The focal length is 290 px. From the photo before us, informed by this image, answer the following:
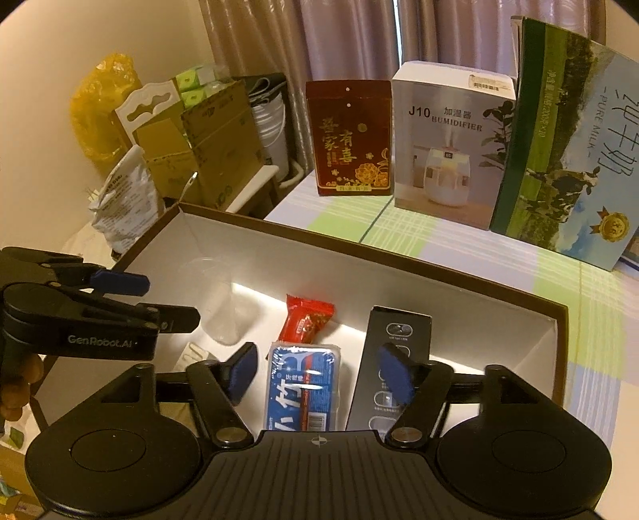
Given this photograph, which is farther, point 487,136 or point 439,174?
point 439,174

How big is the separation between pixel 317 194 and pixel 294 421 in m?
0.33

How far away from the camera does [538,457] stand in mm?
40

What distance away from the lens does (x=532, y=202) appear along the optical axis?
0.907ft

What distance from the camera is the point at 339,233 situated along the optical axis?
0.38 m

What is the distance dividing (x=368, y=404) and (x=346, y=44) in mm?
1372

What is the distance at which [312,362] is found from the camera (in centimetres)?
21.6

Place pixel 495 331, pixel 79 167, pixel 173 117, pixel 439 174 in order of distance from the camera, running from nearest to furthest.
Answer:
pixel 495 331 → pixel 439 174 → pixel 173 117 → pixel 79 167

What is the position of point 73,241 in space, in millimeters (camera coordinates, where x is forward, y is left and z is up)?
(1076, 1189, 166)

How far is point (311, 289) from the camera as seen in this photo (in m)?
0.27

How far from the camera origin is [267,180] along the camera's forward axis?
1165mm

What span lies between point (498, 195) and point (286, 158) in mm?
1314

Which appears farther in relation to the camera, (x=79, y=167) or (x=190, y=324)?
(x=79, y=167)

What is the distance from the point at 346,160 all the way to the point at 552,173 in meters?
0.26

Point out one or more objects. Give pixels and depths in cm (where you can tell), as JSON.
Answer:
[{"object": "black carton", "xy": [393, 340]}, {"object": "blue-and-white pack", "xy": [303, 384], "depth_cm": 21.1}, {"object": "checked cloth", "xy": [459, 248], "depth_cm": 33.4}]

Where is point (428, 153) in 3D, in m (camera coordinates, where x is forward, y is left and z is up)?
(0.308, -0.126, 0.142)

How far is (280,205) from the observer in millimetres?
435

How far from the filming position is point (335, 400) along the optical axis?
205 mm
